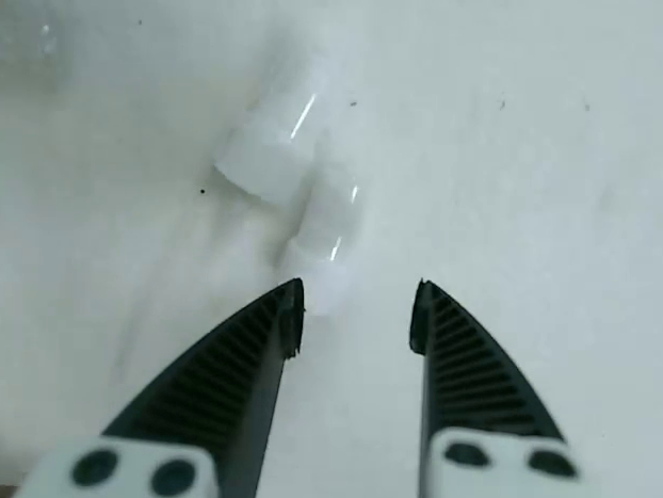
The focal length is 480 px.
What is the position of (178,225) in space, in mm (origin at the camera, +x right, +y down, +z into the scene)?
(-51, -8, 160)

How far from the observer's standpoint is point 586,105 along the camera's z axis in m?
0.147

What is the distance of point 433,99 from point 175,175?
0.084 metres

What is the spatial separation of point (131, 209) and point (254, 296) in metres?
0.050

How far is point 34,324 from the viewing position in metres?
0.173

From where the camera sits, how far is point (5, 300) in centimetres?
17.0

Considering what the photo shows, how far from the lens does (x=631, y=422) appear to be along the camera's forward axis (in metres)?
0.191

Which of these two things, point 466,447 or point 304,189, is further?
point 304,189

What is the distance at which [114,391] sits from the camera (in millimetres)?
185

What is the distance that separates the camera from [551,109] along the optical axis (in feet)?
0.482

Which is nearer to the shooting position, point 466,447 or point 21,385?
point 466,447

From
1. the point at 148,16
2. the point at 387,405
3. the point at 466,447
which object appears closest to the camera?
the point at 466,447

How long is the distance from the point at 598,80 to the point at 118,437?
0.155 m

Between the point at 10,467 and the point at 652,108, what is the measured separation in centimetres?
26.9

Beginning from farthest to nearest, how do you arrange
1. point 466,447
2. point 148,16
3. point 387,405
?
point 387,405
point 148,16
point 466,447

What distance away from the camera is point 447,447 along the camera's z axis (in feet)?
0.249

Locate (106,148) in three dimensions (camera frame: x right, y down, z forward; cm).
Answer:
(-7.0, -3.1, 15.0)

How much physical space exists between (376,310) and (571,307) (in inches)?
2.76

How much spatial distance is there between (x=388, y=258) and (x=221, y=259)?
0.187ft

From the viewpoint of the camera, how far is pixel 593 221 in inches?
6.34

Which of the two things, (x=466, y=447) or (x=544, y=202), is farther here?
(x=544, y=202)

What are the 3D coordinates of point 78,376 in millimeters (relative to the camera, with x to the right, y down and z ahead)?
(-94, 48, 181)

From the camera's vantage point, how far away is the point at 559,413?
188mm
